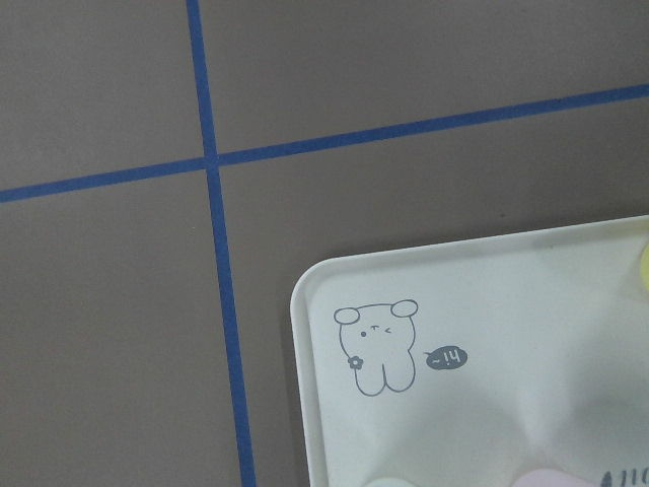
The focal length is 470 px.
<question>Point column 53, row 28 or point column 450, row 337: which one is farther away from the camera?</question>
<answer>point column 53, row 28</answer>
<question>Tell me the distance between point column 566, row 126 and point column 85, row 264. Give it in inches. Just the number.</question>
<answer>14.9</answer>
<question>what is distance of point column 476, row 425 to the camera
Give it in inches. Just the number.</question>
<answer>12.8</answer>
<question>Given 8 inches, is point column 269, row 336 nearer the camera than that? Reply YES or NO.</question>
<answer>NO.</answer>
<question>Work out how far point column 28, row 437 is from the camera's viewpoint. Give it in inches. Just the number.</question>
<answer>13.5</answer>
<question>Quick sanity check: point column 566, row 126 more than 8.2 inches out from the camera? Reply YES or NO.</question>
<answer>YES.</answer>
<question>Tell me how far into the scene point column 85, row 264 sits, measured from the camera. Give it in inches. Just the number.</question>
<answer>14.2</answer>
